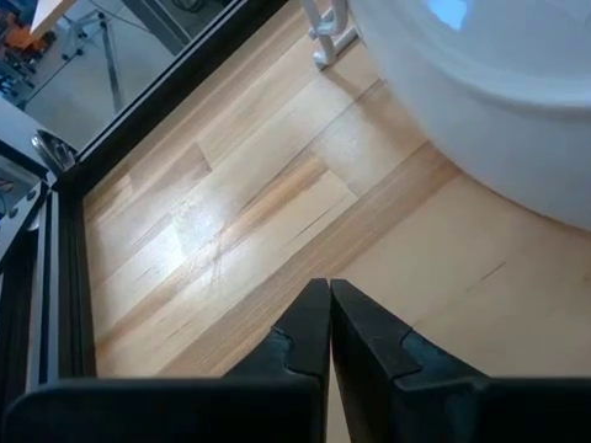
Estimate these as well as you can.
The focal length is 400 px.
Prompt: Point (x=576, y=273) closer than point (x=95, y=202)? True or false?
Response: True

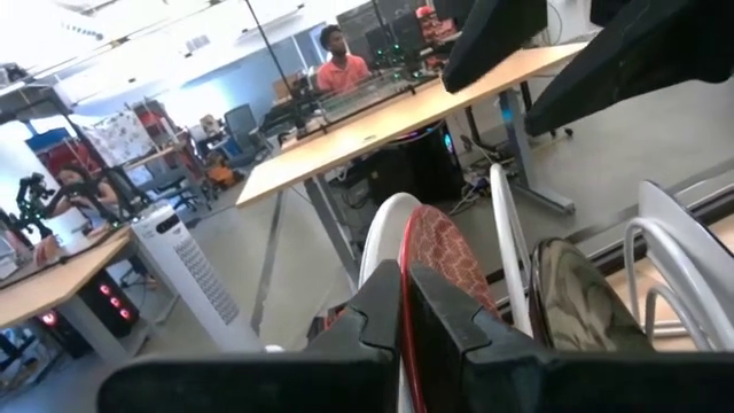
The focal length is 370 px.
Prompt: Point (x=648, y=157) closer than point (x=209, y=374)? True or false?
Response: False

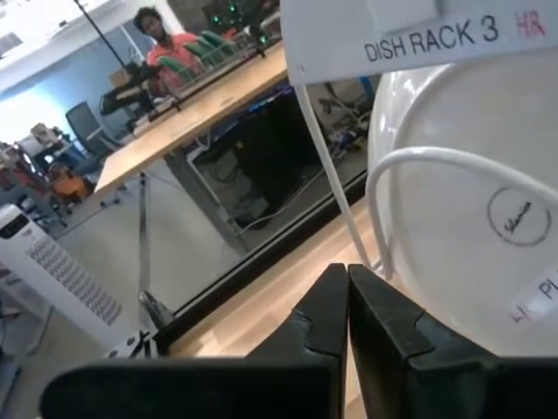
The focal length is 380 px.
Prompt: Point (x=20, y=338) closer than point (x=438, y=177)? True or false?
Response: False

